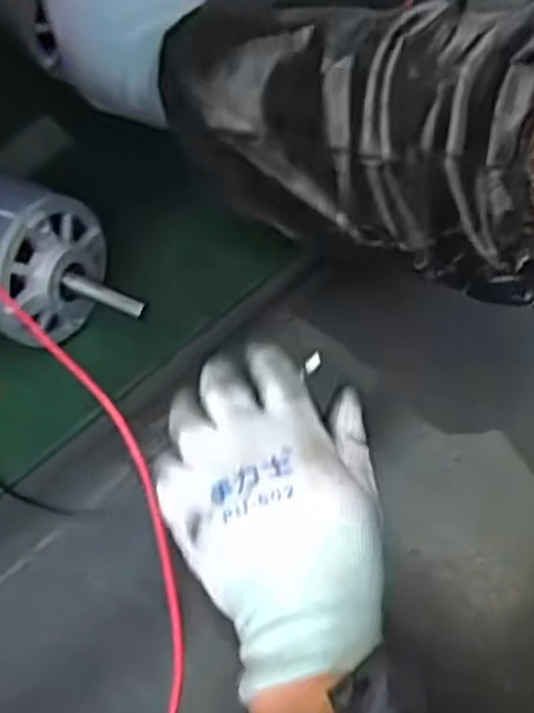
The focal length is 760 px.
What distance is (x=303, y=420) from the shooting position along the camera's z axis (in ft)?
1.133

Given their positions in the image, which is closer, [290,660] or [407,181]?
[290,660]

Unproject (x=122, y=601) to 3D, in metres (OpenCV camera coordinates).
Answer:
(-0.074, 0.126, 0.384)

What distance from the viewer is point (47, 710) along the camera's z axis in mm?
359

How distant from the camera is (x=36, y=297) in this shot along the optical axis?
0.430 metres

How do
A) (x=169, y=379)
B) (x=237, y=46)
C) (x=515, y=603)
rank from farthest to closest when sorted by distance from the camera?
(x=169, y=379)
(x=237, y=46)
(x=515, y=603)

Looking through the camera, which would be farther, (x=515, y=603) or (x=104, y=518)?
(x=104, y=518)

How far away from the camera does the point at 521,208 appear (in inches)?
12.08

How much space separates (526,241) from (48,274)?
246mm

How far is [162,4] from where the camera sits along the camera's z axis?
1.505 feet

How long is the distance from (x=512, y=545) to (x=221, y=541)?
0.500 feet

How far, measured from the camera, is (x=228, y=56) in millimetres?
393

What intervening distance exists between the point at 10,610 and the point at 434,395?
0.249 meters

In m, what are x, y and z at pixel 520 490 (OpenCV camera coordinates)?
(0.134, 0.071, 0.384)

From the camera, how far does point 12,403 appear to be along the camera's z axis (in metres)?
0.448

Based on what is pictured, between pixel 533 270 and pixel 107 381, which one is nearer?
pixel 533 270

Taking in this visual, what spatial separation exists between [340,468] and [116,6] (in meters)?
0.280

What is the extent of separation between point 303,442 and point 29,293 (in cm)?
17.9

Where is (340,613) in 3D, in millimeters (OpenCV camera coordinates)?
(30, 105, 297)

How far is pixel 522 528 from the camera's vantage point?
0.373m

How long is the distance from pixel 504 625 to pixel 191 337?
236 millimetres

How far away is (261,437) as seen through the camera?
34.1 cm

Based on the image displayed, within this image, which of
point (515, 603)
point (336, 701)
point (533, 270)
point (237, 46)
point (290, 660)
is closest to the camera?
point (336, 701)
